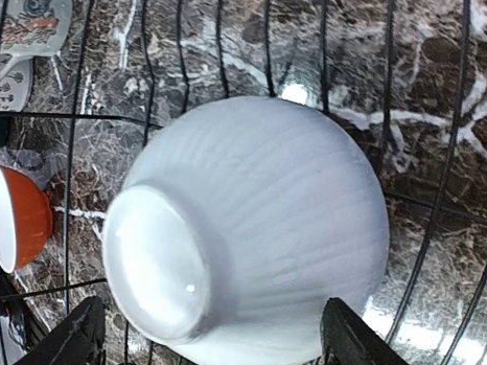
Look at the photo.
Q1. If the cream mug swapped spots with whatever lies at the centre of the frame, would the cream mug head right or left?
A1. right

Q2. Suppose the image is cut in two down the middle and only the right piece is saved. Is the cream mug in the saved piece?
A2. no

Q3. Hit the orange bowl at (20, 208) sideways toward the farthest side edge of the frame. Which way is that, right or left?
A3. right

